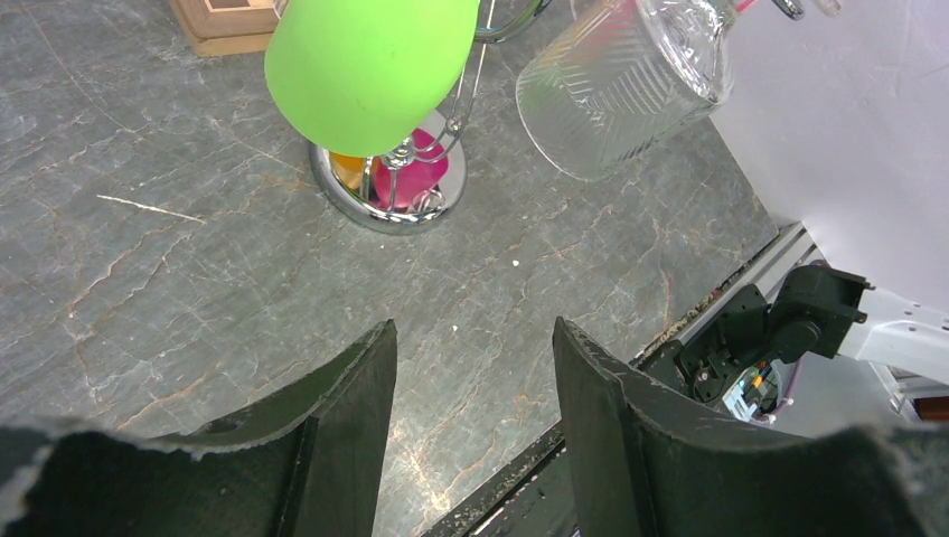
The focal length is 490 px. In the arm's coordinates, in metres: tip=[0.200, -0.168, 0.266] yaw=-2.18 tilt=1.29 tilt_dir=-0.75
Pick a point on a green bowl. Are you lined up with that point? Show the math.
Green bowl: pixel (364, 62)
Spot straight below the gripper: (331, 410)
Error right in the picture: about -0.039 m (measured parallel to the ground, though from here the point appears right of the landing spot)
Error up in the picture: about 0.112 m
Picture right, in the arm's axes = (cos(yaw), sin(yaw)) = (cos(-2.18), sin(-2.18)) = (-0.572, -0.820)
Picture up, in the arm's axes = (-sin(yaw), cos(yaw)) = (0.820, -0.572)
Move = error right * picture right + error up * picture up = -0.039 * (-0.572, -0.820) + 0.112 * (0.820, -0.572) = (0.114, -0.032) m
Goal = tip + move = (0.200, -0.168) + (0.114, -0.032) = (0.314, -0.200) m
Length of the move = sqrt(0.114^2 + (-0.032)^2) = 0.118 m
Lined up (within 0.02 m)? 0.118 >= 0.02, so no
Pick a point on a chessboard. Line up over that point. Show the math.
Chessboard: pixel (228, 27)
Spot straight below the gripper: (331, 410)
Error right in the picture: about -0.122 m
Error up in the picture: about 0.303 m
Picture right, in the arm's axes = (cos(yaw), sin(yaw)) = (cos(-2.18), sin(-2.18)) = (-0.572, -0.820)
Picture up, in the arm's axes = (-sin(yaw), cos(yaw)) = (0.820, -0.572)
Move = error right * picture right + error up * picture up = -0.122 * (-0.572, -0.820) + 0.303 * (0.820, -0.572) = (0.318, -0.073) m
Goal = tip + move = (0.200, -0.168) + (0.318, -0.073) = (0.518, -0.241) m
Length of the move = sqrt(0.318^2 + (-0.073)^2) = 0.326 m
Lined up before moving (within 0.02 m)? 0.326 >= 0.02, so no
